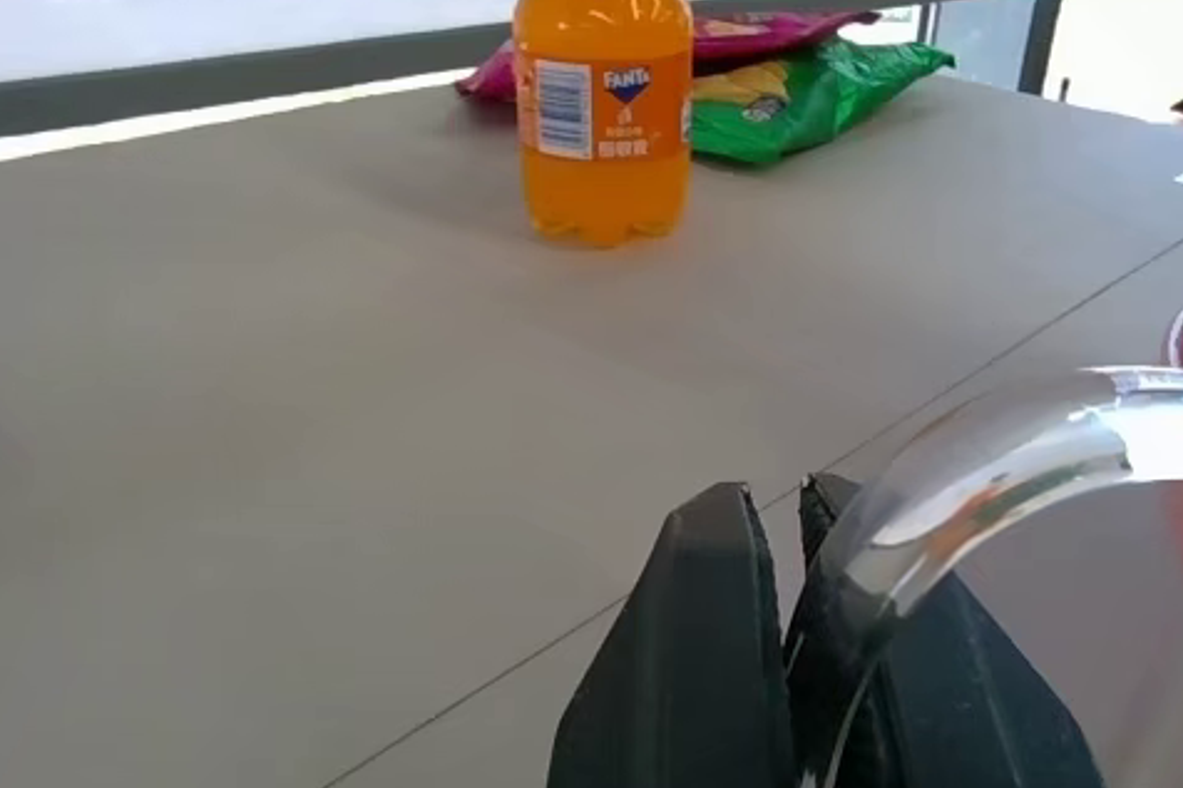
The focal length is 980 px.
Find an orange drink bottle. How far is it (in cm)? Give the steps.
Pixel: (605, 36)
Edges: (515, 44), (692, 44)
Apparent size = 692 - 515 = 177 px
True size ~ 6.0 cm
Depth = focal length * true size / apparent size = 980 * 6.0 / 177 = 33.2 cm
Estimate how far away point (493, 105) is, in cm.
51.7
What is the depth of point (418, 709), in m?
0.170
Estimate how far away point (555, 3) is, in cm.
32.1
